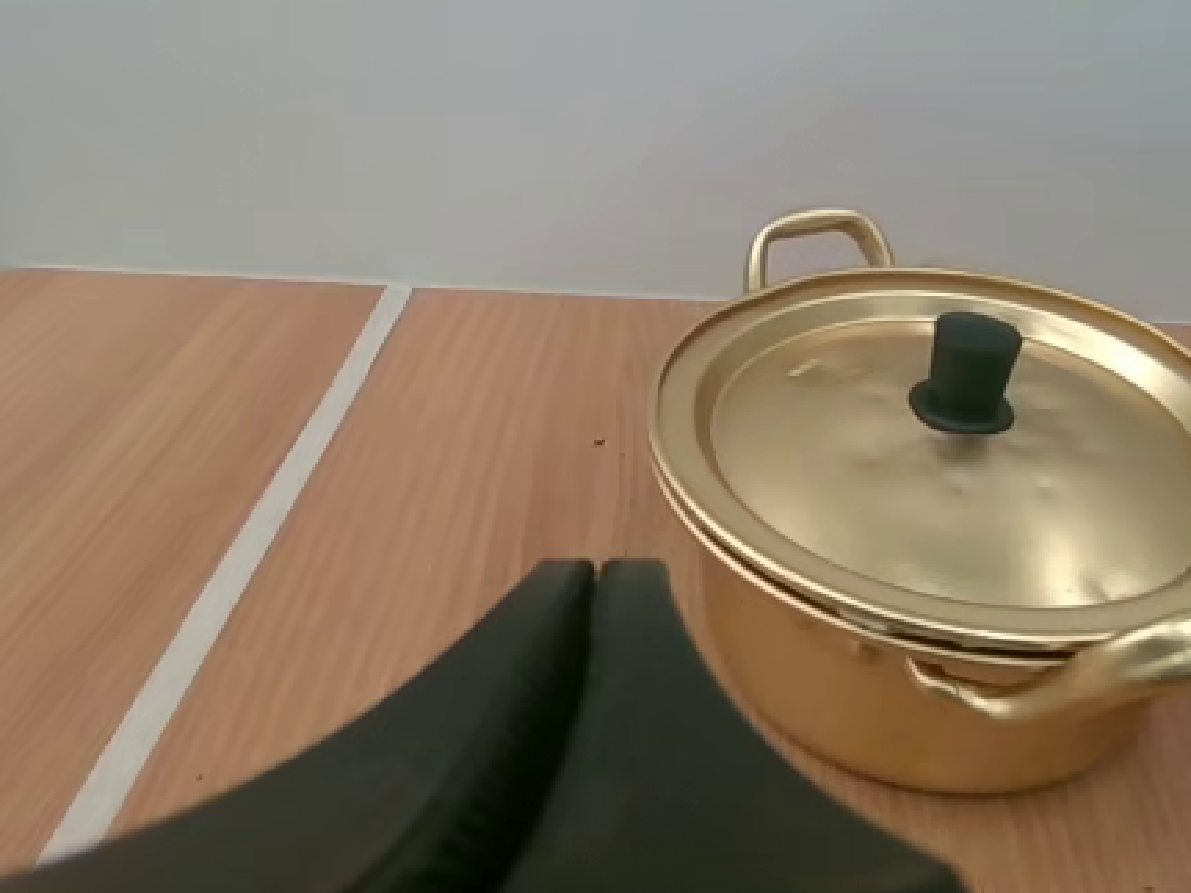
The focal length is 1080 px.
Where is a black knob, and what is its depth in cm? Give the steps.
Location: (971, 374)
Endpoints: (958, 431), (972, 313)
Apparent span = sqrt((972 - 958)^2 + (431 - 313)^2) = 119 px
Physical span: about 3.1 cm
Depth = focal length * physical span / apparent span = 1080 * 3.1 / 119 = 28.1 cm
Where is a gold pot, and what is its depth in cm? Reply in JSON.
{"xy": [974, 512], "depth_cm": 25.3}
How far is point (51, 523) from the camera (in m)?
0.34
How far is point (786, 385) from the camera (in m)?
0.31
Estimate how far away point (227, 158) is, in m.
0.47
